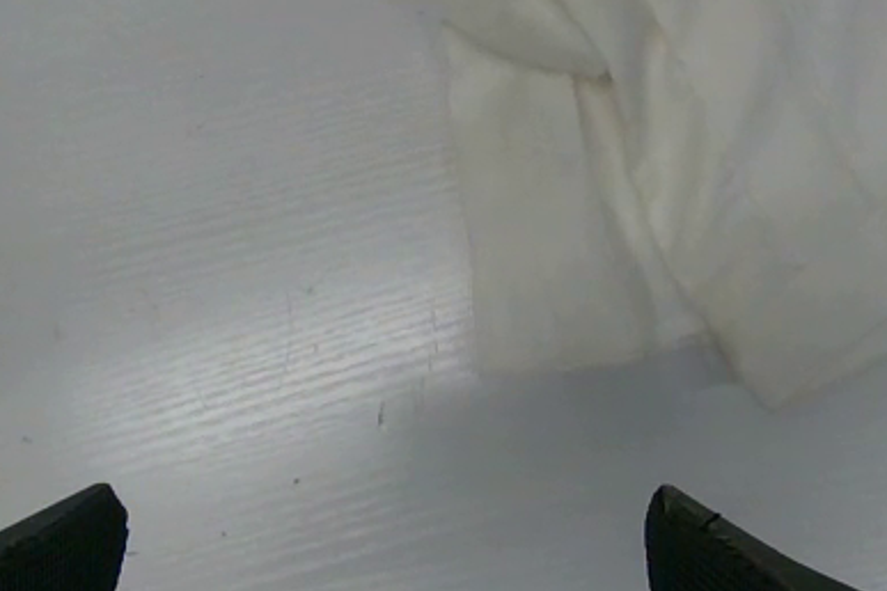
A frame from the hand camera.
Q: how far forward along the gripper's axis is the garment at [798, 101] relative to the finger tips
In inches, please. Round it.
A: 8 inches
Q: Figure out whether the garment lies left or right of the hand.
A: right
